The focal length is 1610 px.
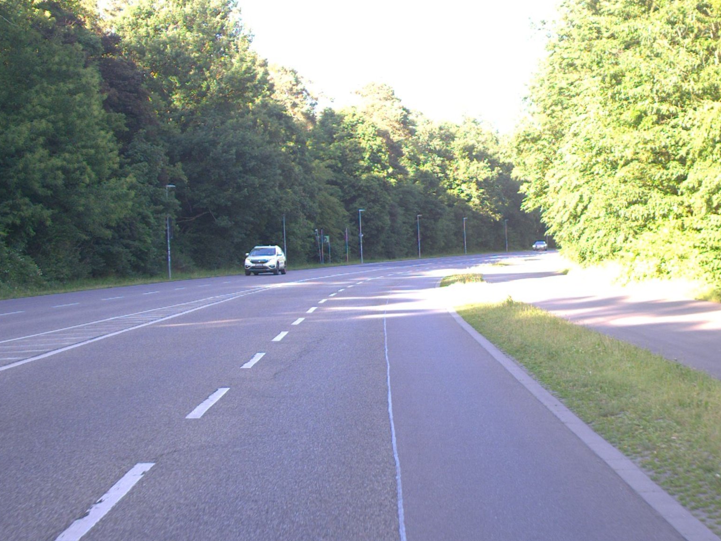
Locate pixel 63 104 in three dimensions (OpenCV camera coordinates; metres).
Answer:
(-13.16, -7.31, 71.70)

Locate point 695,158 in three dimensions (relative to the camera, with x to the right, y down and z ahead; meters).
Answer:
(10.88, -3.61, 52.25)

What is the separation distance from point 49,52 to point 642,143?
3164 cm

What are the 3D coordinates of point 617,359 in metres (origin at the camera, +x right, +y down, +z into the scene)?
(3.27, 1.12, 20.44)

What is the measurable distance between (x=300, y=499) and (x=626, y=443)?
144 inches

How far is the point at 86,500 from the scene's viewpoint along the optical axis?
32.4 ft

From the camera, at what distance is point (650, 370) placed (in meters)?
18.6

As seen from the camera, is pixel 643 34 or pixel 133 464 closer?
pixel 133 464

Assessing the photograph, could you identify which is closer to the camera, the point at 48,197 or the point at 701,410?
the point at 701,410

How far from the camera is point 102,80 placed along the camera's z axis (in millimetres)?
73399

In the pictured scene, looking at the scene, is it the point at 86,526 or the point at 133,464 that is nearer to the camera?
the point at 86,526

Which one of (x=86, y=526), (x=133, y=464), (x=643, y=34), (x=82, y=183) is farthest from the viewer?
(x=82, y=183)

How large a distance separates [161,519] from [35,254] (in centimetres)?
5980

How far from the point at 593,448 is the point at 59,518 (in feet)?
15.6

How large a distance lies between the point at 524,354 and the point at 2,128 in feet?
142

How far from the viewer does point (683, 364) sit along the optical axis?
19.0 metres

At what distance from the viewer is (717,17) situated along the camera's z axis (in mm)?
50378

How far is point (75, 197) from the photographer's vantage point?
73.5 meters

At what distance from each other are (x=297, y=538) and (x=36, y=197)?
60863mm

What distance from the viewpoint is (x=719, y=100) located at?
48.0 metres

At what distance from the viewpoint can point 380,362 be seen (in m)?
21.3

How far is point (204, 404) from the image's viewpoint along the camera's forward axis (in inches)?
618

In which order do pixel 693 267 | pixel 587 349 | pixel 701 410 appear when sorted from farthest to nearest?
pixel 693 267
pixel 587 349
pixel 701 410
